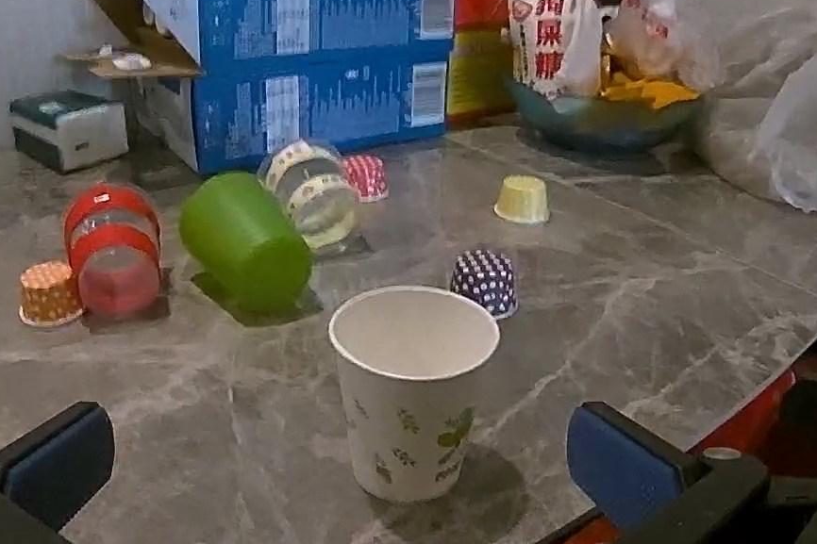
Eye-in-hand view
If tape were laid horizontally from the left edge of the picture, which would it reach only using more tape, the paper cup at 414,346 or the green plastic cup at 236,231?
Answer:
the paper cup
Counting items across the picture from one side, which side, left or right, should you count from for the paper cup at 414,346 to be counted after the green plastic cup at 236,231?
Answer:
left
